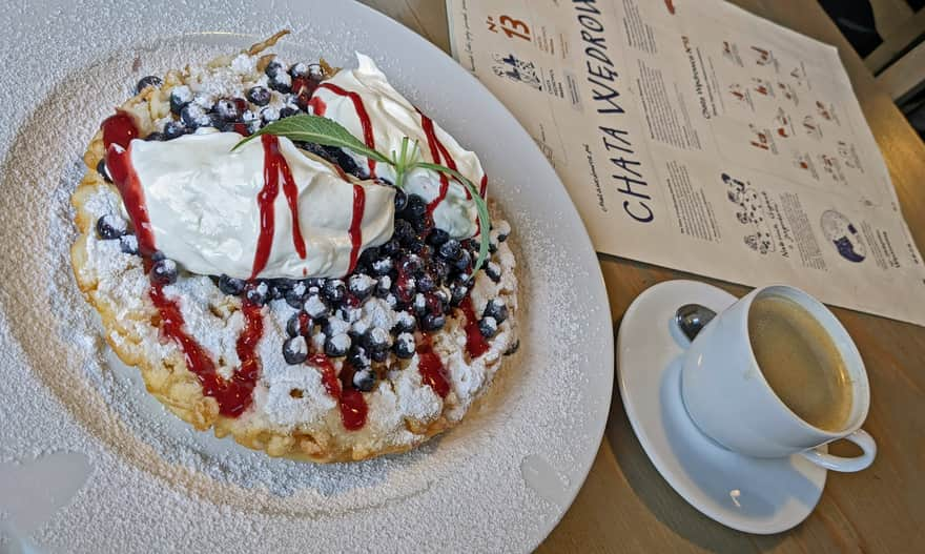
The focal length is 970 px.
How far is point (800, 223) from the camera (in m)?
0.650
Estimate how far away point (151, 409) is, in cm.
39.3
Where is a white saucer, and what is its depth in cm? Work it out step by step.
Position in the image: (678, 434)
Edge pixels: (628, 310), (771, 531)
Size in the image = √((771 - 628)² + (531 - 310)²) = 263 px
Physical size ≈ 13.1 cm
Depth = focal length · physical size / size in the image = 970 · 13.1 / 263 = 48.3 cm
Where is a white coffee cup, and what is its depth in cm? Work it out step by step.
Position in the image: (753, 399)
Edge pixels: (687, 349), (875, 448)
Size in the image = √((875 - 687)² + (448 - 349)²) = 212 px
Physical size ≈ 10.0 cm
Depth = focal length · physical size / size in the image = 970 · 10.0 / 212 = 45.8 cm
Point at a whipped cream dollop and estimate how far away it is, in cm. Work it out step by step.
Position in the image: (230, 208)
Edge pixels: (140, 183), (390, 233)
Size in the image = √((390 - 140)² + (233 - 183)²) = 255 px
Physical size ≈ 9.9 cm
Depth = focal length · physical size / size in the image = 970 · 9.9 / 255 = 37.7 cm
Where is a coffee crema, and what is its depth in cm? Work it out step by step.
Position in the image: (800, 362)
Edge pixels: (759, 298), (843, 428)
Size in the image = √((843 - 759)² + (428 - 298)²) = 155 px
Physical size ≈ 7.5 cm
Depth = focal length · physical size / size in the image = 970 · 7.5 / 155 = 46.9 cm
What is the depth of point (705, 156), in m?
0.645
